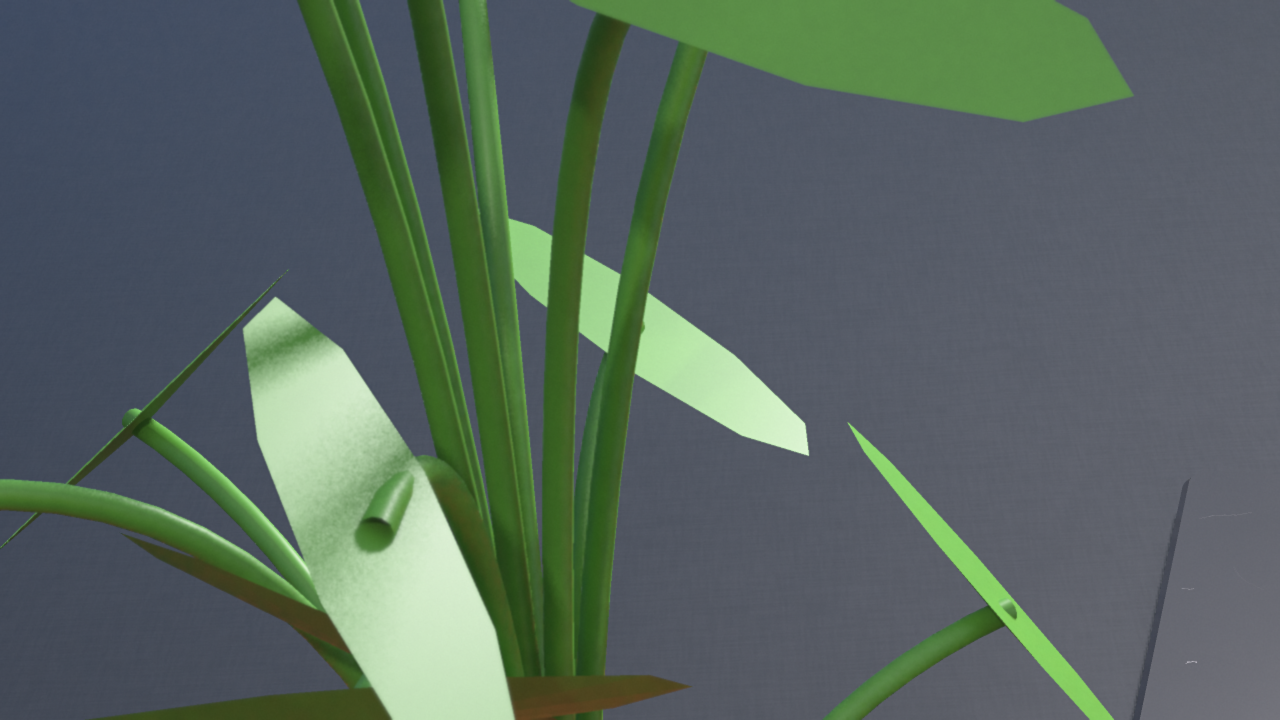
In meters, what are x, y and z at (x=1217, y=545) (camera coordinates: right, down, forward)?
(0.164, 0.053, 0.871)

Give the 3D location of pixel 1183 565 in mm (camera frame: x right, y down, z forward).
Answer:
(153, 58, 861)

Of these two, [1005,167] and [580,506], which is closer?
[580,506]

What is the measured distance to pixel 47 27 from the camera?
1.437 m

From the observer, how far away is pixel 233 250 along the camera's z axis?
116.1 centimetres

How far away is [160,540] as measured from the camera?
393mm

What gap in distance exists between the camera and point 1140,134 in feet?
3.981

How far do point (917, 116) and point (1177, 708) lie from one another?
49.6cm

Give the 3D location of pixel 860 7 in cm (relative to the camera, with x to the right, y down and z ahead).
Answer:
(2.0, -3.2, 28.1)

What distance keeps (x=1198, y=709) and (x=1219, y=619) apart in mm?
48

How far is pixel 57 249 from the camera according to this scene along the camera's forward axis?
1.173 m

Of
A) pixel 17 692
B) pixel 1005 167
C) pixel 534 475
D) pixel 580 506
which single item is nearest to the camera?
pixel 580 506

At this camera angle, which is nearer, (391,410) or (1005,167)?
(391,410)

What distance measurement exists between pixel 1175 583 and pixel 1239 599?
0.019 meters

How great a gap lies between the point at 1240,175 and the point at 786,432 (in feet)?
2.503

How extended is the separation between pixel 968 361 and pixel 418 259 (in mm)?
656

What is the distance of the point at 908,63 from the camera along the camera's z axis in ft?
0.906

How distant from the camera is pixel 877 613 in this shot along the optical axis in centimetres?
87.2

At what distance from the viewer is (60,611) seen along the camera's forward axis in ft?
2.966

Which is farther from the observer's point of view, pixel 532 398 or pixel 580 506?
pixel 532 398

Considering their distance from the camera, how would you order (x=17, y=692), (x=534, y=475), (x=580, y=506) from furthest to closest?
1. (x=534, y=475)
2. (x=17, y=692)
3. (x=580, y=506)

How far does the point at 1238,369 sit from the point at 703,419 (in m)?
0.177

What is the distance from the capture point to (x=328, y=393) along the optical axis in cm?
33.2
